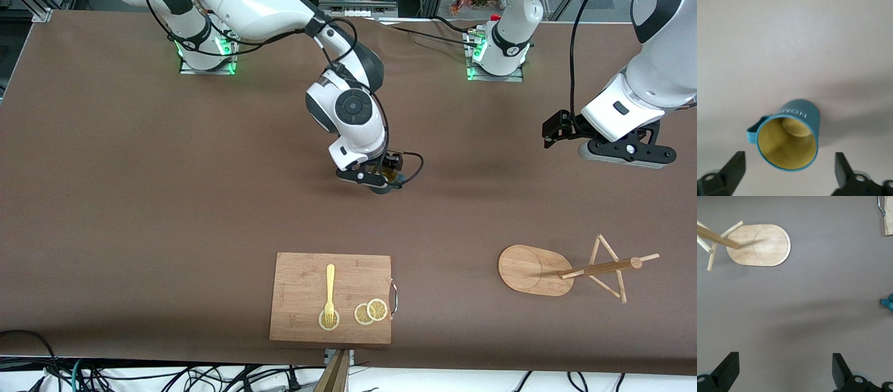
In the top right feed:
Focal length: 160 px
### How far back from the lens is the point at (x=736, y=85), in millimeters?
311 millimeters from the camera.

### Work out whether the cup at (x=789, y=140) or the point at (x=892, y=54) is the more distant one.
The cup at (x=789, y=140).

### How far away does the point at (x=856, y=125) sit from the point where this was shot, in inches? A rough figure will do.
Maybe 11 inches.

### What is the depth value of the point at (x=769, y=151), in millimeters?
About 236 millimeters from the camera.

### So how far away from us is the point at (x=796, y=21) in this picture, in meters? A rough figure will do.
0.26 meters.

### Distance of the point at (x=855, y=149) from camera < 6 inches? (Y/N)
N.

